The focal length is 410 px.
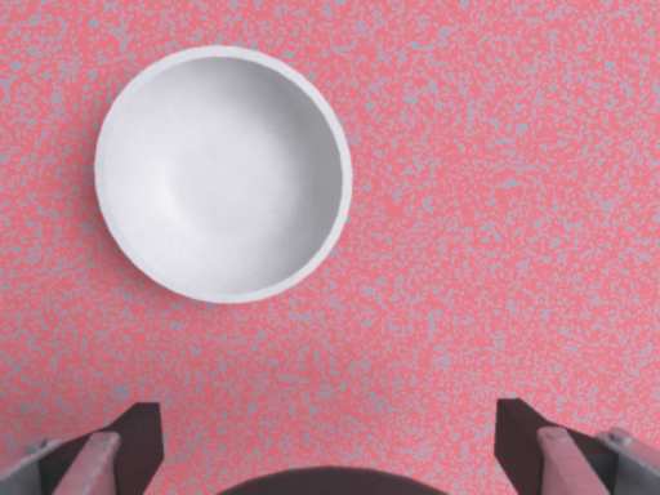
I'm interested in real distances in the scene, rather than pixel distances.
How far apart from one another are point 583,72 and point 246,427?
0.618ft

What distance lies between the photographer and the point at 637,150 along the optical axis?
160 millimetres

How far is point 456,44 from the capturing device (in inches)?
5.88

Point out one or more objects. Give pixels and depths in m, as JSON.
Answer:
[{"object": "bowl", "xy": [223, 174], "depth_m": 0.148}]

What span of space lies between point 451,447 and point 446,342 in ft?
0.156

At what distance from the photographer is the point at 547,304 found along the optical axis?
6.60 inches

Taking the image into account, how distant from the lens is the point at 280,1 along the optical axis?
5.66 inches

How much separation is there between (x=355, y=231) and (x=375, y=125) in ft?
0.130

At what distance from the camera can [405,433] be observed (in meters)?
0.173

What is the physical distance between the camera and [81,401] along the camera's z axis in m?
0.163

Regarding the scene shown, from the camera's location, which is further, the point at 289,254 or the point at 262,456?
the point at 262,456

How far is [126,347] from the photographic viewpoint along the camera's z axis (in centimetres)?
16.0

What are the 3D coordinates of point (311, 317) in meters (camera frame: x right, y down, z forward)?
(-0.007, 0.028, 0.163)

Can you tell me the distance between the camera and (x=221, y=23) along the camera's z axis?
0.472 ft

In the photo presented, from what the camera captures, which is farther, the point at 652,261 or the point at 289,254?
the point at 652,261

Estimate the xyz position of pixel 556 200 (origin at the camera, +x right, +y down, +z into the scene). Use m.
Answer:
(0.088, -0.018, 0.161)

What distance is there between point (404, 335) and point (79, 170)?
13.6cm
